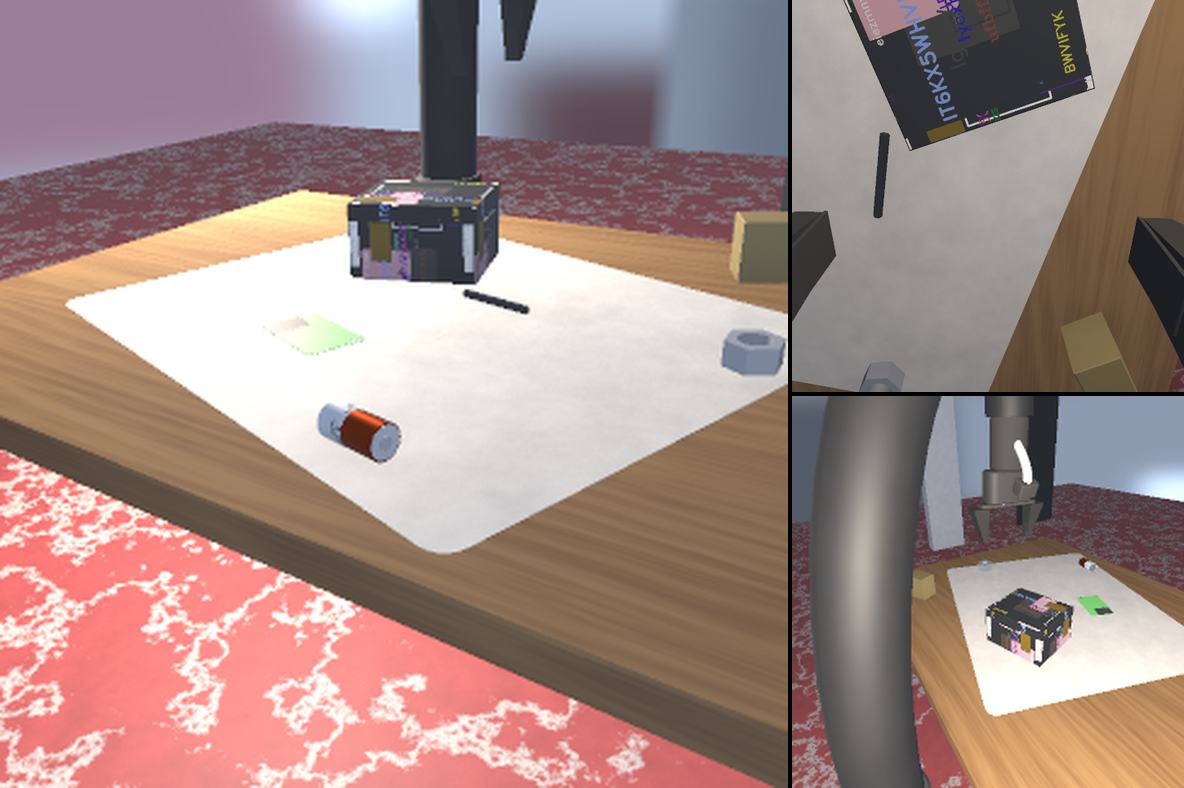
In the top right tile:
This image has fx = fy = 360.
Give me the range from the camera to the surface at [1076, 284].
Roughly 343mm
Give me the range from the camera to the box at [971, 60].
Roughly 190mm
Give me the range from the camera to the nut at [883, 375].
Roughly 363mm
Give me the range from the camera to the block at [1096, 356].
Roughly 317mm
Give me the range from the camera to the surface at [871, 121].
Roughly 276mm
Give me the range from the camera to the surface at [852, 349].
Roughly 371mm
